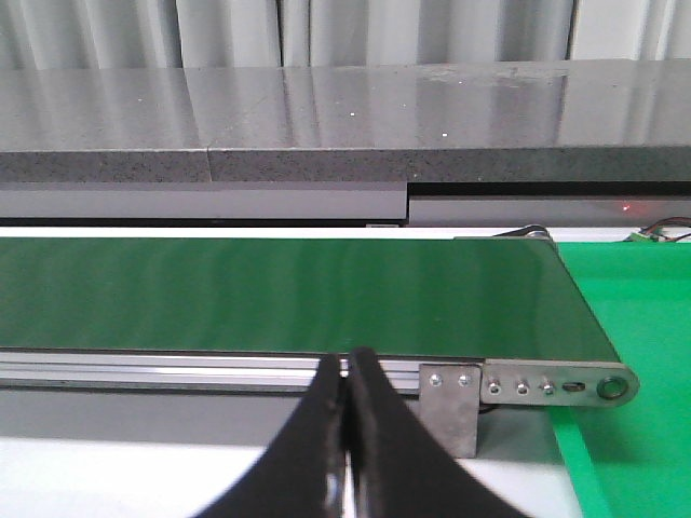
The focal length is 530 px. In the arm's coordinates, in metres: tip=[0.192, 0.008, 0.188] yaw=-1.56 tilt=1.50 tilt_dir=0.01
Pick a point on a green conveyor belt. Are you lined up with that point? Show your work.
Green conveyor belt: at (271, 292)
Going straight down, the gripper lands: below the picture
Offset right in the picture ≈ -0.055 m
Offset up in the picture ≈ 0.223 m
Picture right, in the arm's axes = (cos(yaw), sin(yaw)) = (cos(-1.56), sin(-1.56)) = (0.011, -1.000)
Picture up, in the arm's axes = (-sin(yaw), cos(yaw)) = (1.000, 0.011)
Move = offset right × picture right + offset up × picture up = -0.055 × (0.011, -1.000) + 0.223 × (1.000, 0.011) = (0.222, 0.057) m
Target = tip + move = (0.192, 0.008) + (0.222, 0.057) = (0.414, 0.065) m
Length of the move = √(0.222² + 0.057²) = 0.229 m
Lined up (within 0.02 m)? 0.229 ≥ 0.02, so no
